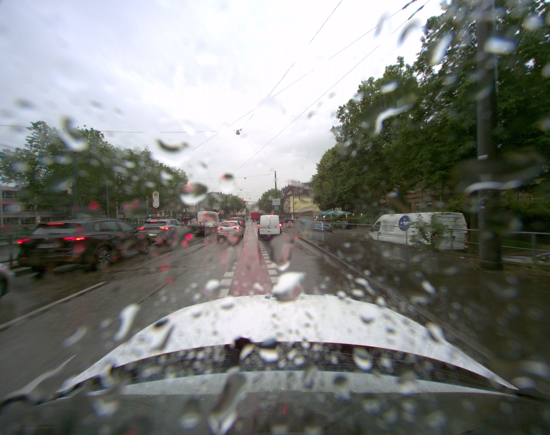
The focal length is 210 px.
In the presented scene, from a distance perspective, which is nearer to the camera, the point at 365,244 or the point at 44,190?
the point at 365,244

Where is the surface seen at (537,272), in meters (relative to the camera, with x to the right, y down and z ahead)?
(5.82, 1.25, 4.62)

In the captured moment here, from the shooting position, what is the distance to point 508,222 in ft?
56.5

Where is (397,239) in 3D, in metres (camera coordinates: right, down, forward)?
(7.09, 1.34, 12.28)

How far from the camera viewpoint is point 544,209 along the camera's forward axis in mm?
14585

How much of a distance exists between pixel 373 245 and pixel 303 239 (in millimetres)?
5280

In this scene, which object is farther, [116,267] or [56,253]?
[116,267]

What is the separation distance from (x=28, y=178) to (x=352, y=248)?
5183cm

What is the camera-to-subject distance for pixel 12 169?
1314 inches

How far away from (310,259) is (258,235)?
264 inches

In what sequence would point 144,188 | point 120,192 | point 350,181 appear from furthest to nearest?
point 120,192, point 144,188, point 350,181

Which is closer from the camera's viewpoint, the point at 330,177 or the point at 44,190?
the point at 330,177

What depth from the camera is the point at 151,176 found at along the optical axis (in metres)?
49.7

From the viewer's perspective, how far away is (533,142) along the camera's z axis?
10.3 meters

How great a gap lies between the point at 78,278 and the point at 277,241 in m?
9.85

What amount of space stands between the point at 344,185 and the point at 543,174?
13.1 m

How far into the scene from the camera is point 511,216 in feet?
55.7

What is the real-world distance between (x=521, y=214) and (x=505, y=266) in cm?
1694

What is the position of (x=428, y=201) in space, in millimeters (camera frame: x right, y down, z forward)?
(23789, -2249, 32663)

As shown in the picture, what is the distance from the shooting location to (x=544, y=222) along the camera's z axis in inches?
592

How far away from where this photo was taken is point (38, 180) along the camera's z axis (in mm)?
35171

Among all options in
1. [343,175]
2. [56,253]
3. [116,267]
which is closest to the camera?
[56,253]

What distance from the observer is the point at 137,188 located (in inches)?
1978
